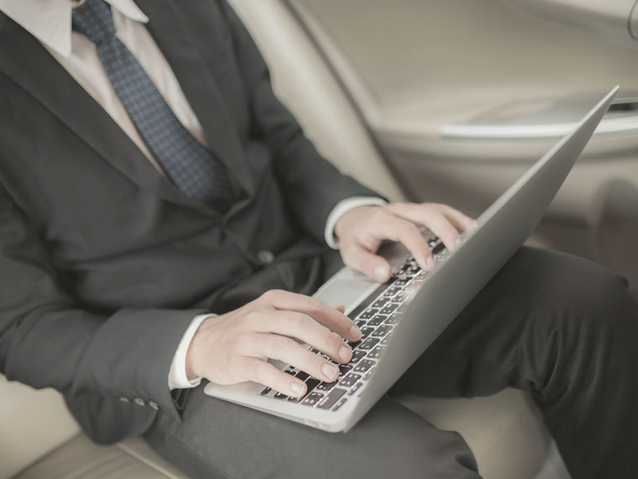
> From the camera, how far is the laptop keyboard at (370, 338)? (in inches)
about 33.1 inches
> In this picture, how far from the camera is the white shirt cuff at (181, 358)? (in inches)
about 34.6 inches
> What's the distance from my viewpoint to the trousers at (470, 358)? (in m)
about 0.941 metres
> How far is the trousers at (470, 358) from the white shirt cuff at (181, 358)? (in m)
about 0.296 metres
